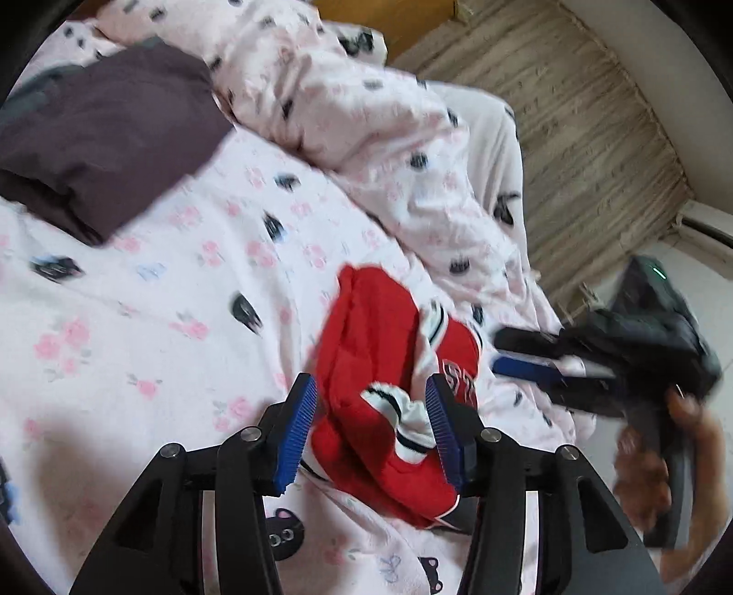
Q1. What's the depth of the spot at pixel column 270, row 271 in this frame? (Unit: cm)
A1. 19

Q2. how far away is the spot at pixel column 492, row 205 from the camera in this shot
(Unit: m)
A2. 0.72

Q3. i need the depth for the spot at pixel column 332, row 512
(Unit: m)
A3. 0.12

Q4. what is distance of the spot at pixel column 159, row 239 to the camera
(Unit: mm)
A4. 140

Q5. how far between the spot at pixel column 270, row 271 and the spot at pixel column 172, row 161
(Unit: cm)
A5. 12

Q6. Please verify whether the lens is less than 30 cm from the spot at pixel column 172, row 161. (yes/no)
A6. yes

